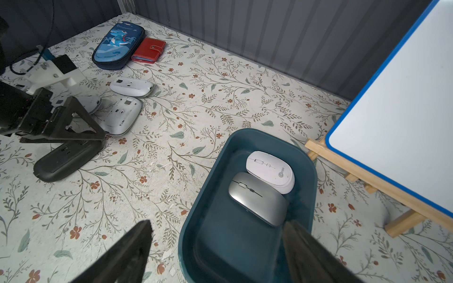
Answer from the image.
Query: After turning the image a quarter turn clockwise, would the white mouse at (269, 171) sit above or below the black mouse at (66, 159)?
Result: below
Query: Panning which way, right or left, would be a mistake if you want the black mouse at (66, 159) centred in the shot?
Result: right
